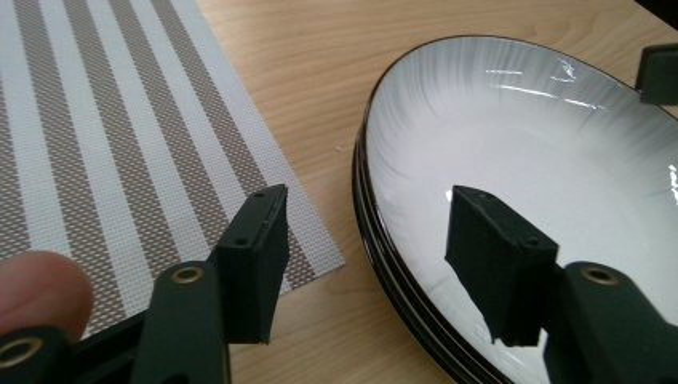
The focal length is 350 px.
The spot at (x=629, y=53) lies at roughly 32.4 cm from the camera.
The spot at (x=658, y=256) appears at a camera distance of 17.5 cm.
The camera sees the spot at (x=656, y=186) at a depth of 18.6 cm.
